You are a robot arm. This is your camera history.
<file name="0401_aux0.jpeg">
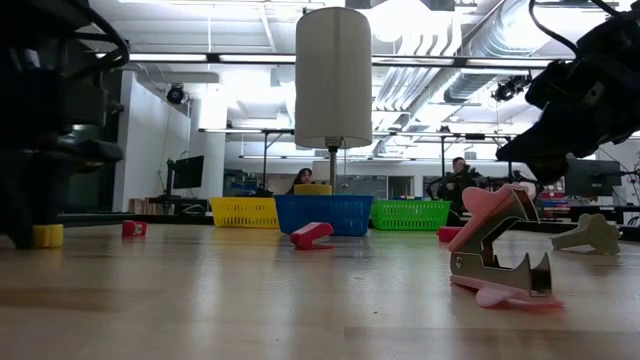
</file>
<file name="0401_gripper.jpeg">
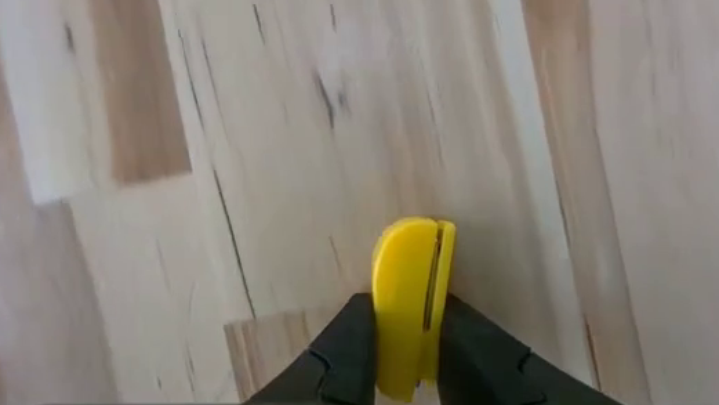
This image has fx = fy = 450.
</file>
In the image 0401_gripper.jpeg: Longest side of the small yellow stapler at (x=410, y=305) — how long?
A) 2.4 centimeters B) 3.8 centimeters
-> B
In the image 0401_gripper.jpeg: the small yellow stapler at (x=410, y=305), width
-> 1.5 centimeters.
